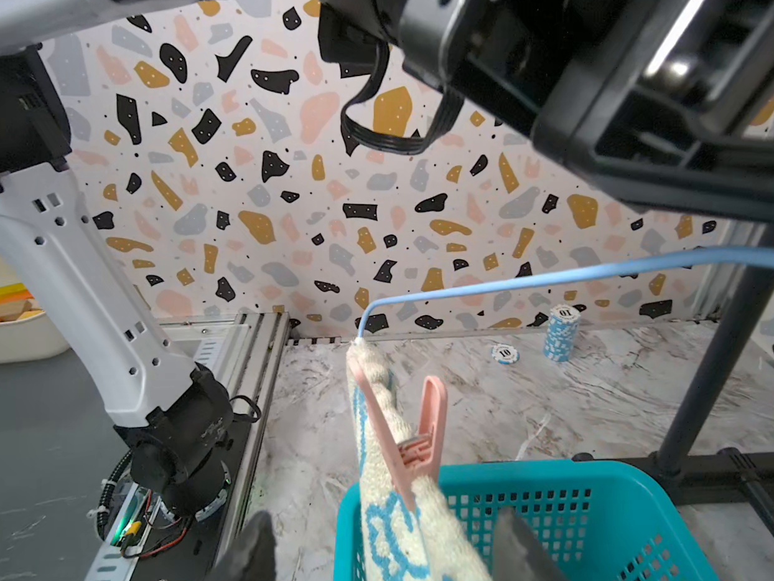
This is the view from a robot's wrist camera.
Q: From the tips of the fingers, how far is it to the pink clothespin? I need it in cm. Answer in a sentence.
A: The gap between the jaw tips and the pink clothespin is about 7.5 cm.
